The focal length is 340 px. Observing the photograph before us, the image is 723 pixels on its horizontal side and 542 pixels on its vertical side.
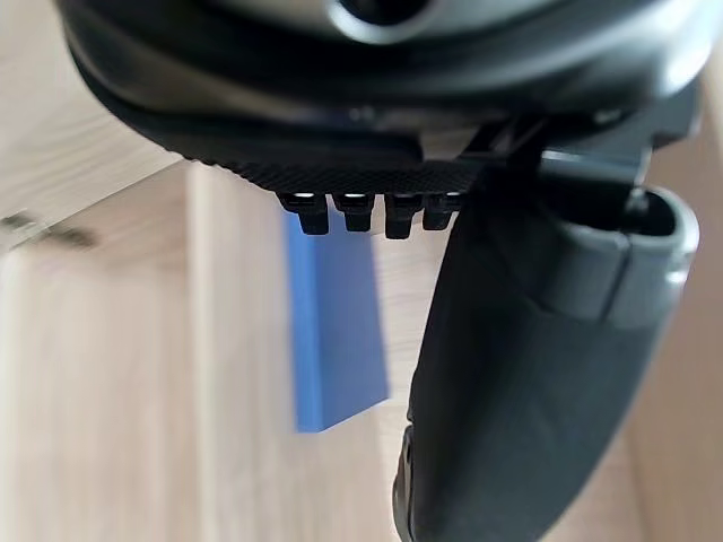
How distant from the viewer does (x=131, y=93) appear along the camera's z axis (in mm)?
45

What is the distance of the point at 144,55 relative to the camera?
4.0 cm

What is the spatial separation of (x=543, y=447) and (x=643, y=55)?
5.3 centimetres

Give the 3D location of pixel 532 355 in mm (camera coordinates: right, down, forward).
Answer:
(22, 9, 47)

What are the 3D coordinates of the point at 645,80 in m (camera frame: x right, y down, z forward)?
(0.032, -0.025, 0.040)

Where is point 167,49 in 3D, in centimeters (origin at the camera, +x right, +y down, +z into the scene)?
(-2.4, -2.8, 3.9)

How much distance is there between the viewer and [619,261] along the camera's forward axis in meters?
0.040

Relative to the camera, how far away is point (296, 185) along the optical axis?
0.248 ft

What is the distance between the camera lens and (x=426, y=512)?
6.8 cm

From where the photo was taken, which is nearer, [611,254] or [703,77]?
[611,254]

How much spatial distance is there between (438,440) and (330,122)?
55 millimetres

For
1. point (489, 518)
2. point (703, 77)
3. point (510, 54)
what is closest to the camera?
point (510, 54)

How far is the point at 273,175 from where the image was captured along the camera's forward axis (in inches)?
2.66

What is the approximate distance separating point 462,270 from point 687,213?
1.15 inches

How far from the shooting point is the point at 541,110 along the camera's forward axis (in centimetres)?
4.3

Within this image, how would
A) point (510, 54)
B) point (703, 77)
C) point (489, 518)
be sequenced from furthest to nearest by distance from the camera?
point (703, 77), point (489, 518), point (510, 54)

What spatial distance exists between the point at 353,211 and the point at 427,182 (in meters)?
0.084

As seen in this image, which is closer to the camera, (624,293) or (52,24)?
(624,293)

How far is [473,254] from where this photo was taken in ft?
0.165

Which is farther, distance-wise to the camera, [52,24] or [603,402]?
[52,24]

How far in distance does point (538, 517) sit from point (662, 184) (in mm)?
274

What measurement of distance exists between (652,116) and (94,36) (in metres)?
0.071

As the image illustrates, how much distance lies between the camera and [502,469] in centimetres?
5.5
